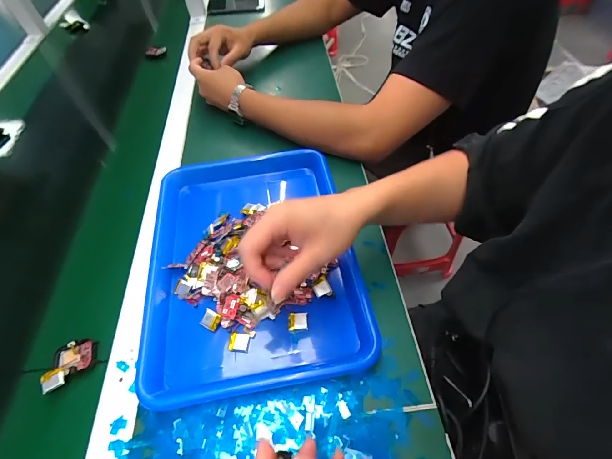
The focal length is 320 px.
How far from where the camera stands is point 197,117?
23.62 inches

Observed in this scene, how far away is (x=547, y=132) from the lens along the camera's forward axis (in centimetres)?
27.8

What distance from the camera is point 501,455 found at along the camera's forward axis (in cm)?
33.9

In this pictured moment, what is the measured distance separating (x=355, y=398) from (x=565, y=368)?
0.18 metres

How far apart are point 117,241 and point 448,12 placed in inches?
27.00

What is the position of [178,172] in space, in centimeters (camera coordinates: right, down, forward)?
(-19.2, -8.5, 48.2)

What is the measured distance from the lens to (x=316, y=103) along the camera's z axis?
0.49 meters

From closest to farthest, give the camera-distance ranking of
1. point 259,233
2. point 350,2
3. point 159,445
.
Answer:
point 259,233
point 159,445
point 350,2

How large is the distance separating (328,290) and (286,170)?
21.6 centimetres

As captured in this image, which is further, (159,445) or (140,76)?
(140,76)

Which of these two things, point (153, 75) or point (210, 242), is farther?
point (153, 75)

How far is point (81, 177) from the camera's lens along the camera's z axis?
1.57m

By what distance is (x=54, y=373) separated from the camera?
0.34 m

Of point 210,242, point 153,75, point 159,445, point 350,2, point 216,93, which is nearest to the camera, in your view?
point 159,445

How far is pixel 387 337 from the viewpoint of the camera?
35.8 cm

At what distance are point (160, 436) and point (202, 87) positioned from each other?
529 millimetres

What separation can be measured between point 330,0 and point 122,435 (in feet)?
2.85

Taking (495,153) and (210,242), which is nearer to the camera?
(495,153)

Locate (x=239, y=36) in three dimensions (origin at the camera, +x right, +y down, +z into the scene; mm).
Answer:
(-128, -372, 621)

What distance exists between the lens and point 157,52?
0.75 m

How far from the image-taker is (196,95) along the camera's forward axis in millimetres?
595

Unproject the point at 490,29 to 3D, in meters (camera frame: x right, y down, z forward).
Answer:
(0.251, -0.272, 0.439)

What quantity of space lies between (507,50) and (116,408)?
2.258ft
